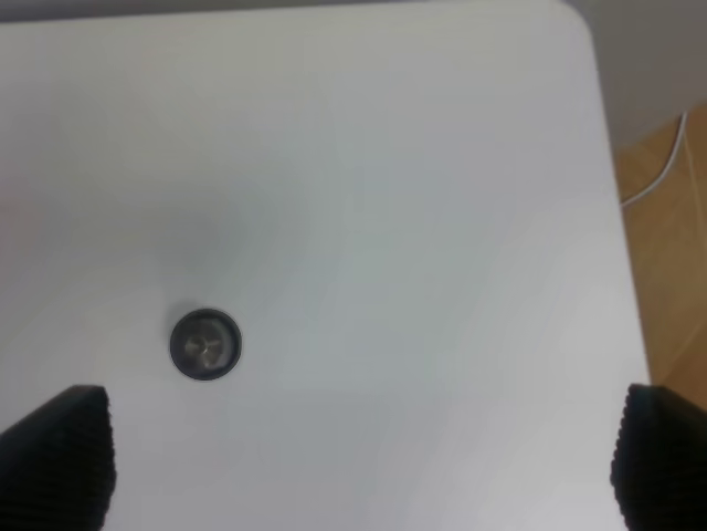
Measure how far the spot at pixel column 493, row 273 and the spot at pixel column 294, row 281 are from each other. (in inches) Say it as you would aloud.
four inches
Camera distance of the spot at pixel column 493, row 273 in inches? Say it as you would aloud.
fourteen inches
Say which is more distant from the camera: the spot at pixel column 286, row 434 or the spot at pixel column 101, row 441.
the spot at pixel column 286, row 434
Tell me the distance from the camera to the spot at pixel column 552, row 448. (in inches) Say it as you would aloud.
fourteen inches
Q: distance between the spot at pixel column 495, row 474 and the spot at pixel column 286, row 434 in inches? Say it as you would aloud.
four inches
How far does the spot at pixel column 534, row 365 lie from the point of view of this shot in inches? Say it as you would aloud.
fourteen inches
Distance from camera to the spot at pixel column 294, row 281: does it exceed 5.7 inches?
yes
